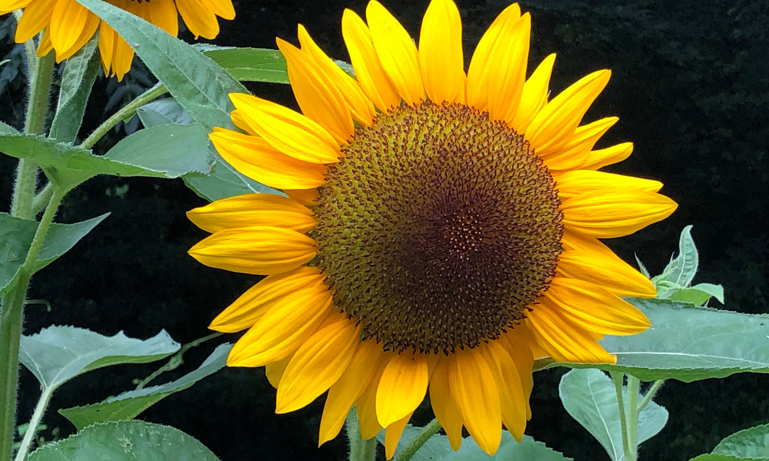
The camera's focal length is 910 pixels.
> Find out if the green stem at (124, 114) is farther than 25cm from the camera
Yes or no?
yes
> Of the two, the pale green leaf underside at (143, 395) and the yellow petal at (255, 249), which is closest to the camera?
the yellow petal
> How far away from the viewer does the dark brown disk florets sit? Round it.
43cm
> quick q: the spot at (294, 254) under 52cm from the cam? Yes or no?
yes
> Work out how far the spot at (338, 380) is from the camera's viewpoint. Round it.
42cm
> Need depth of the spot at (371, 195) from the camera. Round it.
42cm
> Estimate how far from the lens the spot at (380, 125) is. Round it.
43cm
